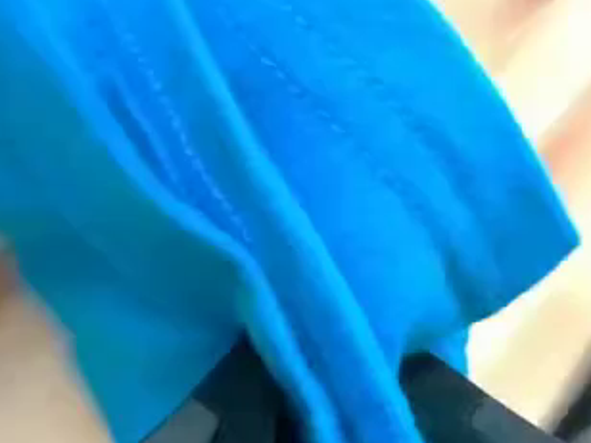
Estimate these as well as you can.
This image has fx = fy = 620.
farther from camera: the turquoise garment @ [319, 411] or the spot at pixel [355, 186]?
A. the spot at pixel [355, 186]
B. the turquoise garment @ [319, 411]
A. the spot at pixel [355, 186]
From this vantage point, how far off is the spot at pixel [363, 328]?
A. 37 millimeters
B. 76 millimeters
B. 76 millimeters
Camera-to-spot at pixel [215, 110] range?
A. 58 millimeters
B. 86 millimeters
B. 86 millimeters
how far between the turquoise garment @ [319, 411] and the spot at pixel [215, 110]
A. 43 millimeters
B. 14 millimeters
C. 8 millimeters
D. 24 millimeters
A. 43 millimeters
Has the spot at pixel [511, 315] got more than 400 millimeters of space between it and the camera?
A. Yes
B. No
B. No
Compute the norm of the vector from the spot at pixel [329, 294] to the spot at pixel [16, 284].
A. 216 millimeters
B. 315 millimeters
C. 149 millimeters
C. 149 millimeters
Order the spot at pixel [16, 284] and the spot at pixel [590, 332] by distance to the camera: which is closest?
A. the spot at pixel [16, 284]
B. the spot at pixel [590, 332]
A. the spot at pixel [16, 284]
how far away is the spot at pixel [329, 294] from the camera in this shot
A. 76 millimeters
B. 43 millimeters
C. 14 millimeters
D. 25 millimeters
A. 76 millimeters
